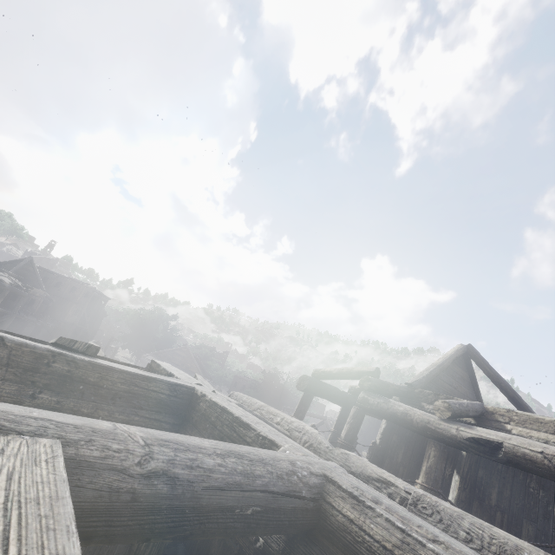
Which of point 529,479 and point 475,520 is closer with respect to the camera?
point 475,520

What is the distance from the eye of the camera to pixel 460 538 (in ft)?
9.39

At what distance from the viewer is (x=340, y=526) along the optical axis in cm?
178

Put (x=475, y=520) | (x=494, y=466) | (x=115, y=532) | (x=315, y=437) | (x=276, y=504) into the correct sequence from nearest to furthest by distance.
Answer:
1. (x=115, y=532)
2. (x=276, y=504)
3. (x=475, y=520)
4. (x=315, y=437)
5. (x=494, y=466)

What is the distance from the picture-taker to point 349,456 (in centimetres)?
414

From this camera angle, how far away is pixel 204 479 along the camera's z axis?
1405mm

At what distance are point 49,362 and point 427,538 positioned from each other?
360cm

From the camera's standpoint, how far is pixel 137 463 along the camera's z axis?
4.03ft

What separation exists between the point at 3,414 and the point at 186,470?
0.79 meters

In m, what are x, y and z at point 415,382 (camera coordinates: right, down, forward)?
(5.05, 3.85, 10.13)

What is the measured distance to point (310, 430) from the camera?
16.0ft

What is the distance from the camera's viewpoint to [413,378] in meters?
10.4

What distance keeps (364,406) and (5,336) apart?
26.4 ft

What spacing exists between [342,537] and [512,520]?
793cm

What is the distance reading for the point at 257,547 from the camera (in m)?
2.14

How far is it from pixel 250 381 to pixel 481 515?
38.9 m

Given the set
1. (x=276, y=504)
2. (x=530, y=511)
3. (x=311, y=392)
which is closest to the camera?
(x=276, y=504)

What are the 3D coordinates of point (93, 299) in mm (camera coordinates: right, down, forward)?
(-30609, 3673, 46094)

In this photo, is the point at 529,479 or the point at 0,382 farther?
the point at 529,479

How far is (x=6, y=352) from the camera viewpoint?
2.75 m

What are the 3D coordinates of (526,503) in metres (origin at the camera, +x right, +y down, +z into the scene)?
(5.74, 5.20, 6.39)

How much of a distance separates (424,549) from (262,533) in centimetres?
91

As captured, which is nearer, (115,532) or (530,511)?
(115,532)
